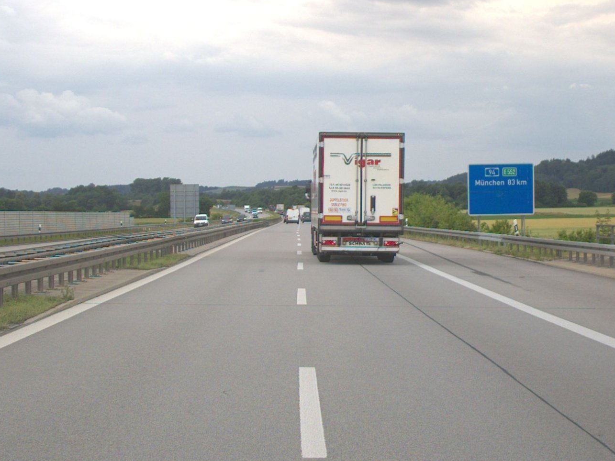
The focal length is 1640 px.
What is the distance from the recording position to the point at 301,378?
15424mm

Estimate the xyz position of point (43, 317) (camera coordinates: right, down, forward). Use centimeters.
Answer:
(-377, 124, 2335)

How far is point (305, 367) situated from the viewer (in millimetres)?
16605

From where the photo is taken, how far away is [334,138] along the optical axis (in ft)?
159

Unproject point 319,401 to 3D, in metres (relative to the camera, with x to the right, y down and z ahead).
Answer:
(0.10, 1.40, 13.45)

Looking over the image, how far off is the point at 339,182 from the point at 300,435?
1464 inches

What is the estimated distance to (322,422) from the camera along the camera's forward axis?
12160 millimetres

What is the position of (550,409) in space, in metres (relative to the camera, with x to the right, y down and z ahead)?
(1.96, 1.43, 13.24)

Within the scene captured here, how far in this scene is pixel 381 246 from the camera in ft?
161

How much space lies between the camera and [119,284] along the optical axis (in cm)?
3335

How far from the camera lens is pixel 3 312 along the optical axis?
24.3m

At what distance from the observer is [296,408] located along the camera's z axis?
12987 mm

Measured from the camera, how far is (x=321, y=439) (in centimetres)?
1119

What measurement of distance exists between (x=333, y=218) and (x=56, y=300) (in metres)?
23.1
